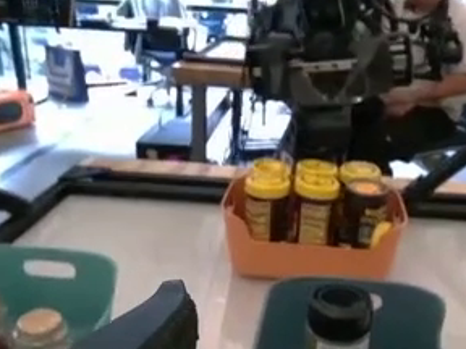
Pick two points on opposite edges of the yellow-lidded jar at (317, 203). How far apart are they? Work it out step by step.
True size ≈ 7.6 cm
Endpoints: (317, 175), (317, 244)
Size in the image = 244 - 175 = 69 px
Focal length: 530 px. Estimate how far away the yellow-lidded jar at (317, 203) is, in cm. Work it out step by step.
Distance = focal length · true size / size in the image = 530 · 7.6 / 69 = 58.4 cm
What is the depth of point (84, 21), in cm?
365.6
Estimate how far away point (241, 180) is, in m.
0.657
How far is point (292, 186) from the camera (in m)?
0.589
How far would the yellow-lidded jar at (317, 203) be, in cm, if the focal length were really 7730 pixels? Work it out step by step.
Distance = focal length · true size / size in the image = 7730 · 7.6 / 69 = 851.4 cm
